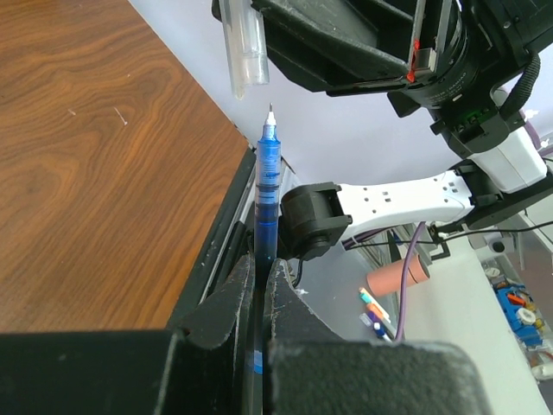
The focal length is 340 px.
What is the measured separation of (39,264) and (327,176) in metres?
0.582

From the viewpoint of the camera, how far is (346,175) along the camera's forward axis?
0.746m

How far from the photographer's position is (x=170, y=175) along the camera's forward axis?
43.9cm

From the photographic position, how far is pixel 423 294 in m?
2.706

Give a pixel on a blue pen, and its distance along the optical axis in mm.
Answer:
[266,199], 133 mm

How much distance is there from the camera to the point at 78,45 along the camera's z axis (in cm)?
40.6

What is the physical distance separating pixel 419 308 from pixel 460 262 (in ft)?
1.659

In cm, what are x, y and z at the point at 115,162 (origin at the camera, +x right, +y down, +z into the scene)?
(-18.7, -5.4, 37.5)

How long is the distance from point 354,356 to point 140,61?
560mm

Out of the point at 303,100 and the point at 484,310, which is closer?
the point at 303,100

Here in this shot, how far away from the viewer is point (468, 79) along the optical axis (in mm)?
238

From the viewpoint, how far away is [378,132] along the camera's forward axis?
67.9cm

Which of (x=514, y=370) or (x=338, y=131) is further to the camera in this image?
(x=514, y=370)

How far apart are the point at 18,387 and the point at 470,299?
2.865 m

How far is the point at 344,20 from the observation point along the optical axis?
0.135 meters

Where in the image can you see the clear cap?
(244, 47)

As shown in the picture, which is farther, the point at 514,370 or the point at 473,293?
the point at 473,293

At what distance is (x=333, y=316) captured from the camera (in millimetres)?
617

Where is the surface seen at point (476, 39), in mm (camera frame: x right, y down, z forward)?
(133, -117, 227)
